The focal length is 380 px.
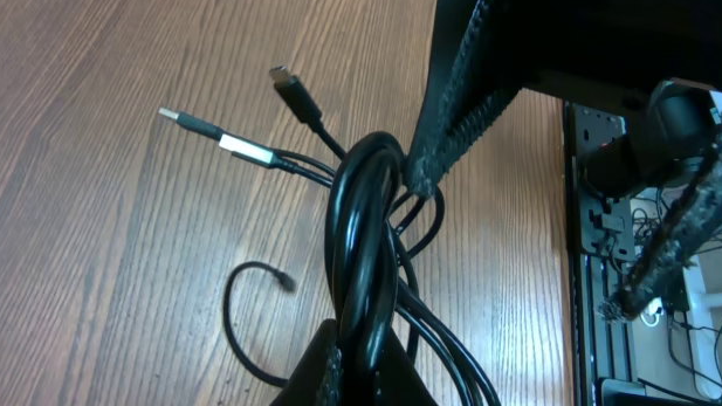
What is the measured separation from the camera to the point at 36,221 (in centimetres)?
34.8

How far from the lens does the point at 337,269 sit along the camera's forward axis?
3.21 inches

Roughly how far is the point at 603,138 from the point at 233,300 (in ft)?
1.572

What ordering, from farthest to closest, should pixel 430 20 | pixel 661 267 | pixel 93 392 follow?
pixel 430 20, pixel 93 392, pixel 661 267

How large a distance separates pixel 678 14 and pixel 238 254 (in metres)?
0.355

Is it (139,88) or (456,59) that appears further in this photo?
(139,88)

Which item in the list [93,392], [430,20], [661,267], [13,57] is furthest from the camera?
[430,20]

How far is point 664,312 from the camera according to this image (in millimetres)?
1498

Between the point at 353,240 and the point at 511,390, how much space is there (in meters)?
0.380

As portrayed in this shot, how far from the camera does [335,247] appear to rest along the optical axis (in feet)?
0.275

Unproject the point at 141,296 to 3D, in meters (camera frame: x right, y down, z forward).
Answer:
(-0.200, 0.085, 0.344)

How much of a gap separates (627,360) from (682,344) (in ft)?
4.885

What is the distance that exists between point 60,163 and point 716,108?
592mm

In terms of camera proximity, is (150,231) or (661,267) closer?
(661,267)

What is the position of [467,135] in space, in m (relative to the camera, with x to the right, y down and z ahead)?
(0.043, -0.027, 0.153)

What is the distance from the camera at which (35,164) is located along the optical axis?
0.365 m

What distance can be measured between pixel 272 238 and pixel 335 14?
31.1 cm

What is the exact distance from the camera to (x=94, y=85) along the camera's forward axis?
40.4 centimetres

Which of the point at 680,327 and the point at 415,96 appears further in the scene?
the point at 680,327

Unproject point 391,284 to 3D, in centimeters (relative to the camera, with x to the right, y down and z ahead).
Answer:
(0.7, 1.8, 8.2)

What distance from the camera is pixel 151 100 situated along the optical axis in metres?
0.411

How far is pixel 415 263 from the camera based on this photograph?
40.5cm

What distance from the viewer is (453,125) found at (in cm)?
14.0
